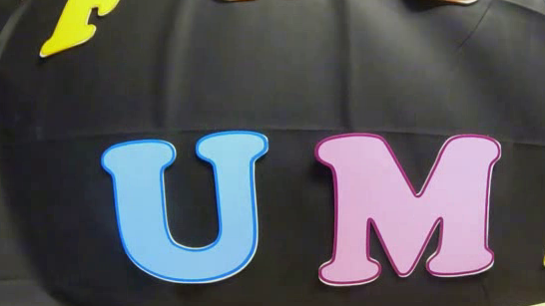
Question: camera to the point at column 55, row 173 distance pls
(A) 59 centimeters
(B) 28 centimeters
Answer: A

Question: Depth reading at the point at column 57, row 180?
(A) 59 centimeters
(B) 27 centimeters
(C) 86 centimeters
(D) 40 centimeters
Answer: A

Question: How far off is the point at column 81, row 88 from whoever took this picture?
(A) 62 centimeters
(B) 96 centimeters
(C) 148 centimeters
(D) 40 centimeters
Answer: A

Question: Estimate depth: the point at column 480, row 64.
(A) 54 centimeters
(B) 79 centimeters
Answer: A

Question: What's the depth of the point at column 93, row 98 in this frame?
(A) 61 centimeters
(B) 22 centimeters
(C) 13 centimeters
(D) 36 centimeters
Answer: A

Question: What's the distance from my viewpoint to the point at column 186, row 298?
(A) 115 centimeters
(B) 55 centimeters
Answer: B

